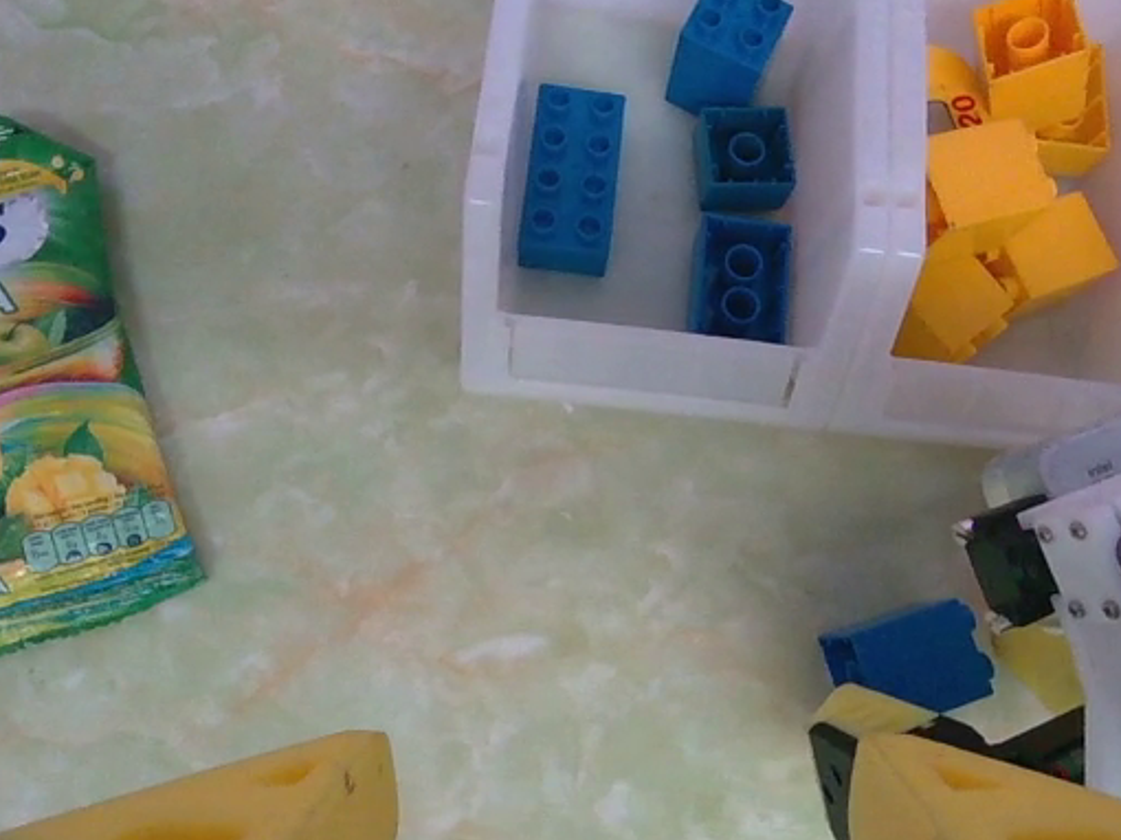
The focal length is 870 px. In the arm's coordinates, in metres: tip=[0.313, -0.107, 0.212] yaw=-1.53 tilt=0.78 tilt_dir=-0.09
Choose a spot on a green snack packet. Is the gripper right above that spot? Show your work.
Green snack packet: at (31, 388)
Where the gripper would land: (548, 698)
Offset right in the image ≈ -0.164 m
Offset up in the image ≈ 0.091 m
Image right, in the arm's axes = (cos(yaw), sin(yaw)) = (cos(-1.53), sin(-1.53)) = (0.041, -0.999)
Image up, in the arm's axes = (-sin(yaw), cos(yaw)) = (0.999, 0.041)
Move = offset right · image right + offset up · image up = -0.164 · (0.041, -0.999) + 0.091 · (0.999, 0.041) = (0.084, 0.168) m
New position = tip + move = (0.313, -0.107) + (0.084, 0.168) = (0.397, 0.061) m
Distance to move = √(0.084² + 0.168²) = 0.188 m
Lined up (within 0.02 m)? 0.188 ≥ 0.02, so no
